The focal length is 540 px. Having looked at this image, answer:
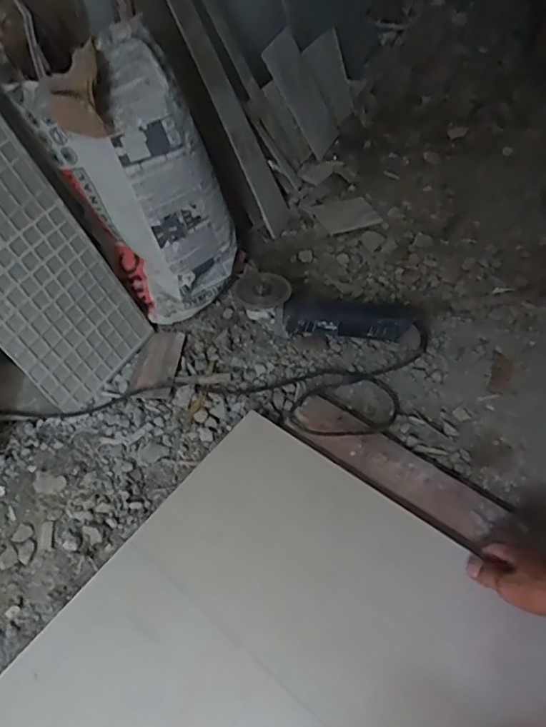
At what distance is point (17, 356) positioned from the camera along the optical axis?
0.817 meters

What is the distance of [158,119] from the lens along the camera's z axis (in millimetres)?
844

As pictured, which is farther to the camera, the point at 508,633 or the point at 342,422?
the point at 342,422

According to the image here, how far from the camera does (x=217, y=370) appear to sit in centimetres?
94.5

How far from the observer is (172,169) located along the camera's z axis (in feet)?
2.911

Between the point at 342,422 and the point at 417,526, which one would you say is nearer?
the point at 417,526

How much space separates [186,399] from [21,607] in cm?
37.7

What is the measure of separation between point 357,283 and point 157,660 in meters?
0.746

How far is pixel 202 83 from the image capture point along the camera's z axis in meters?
1.046

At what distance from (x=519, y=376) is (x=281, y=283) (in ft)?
1.440

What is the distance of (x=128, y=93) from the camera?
81.7 cm

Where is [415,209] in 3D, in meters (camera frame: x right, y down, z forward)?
(0.322, -0.348, 1.215)

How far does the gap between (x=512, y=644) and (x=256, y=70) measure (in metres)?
1.201

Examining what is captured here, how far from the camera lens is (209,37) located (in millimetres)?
1072

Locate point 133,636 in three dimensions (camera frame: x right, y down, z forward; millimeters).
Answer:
(-168, 331, 651)

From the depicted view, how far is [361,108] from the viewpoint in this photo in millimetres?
1578

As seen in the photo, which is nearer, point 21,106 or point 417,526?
point 417,526

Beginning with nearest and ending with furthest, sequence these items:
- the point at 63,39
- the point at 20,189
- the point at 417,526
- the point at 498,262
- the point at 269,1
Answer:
the point at 417,526
the point at 20,189
the point at 63,39
the point at 498,262
the point at 269,1

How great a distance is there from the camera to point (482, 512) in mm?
733

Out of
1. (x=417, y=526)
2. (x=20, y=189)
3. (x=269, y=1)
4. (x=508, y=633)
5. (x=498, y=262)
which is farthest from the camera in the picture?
(x=269, y=1)

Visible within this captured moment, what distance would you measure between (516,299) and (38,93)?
0.886 metres

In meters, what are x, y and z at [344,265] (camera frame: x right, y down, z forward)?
(0.150, -0.207, 1.134)

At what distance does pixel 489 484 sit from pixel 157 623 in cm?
49.6
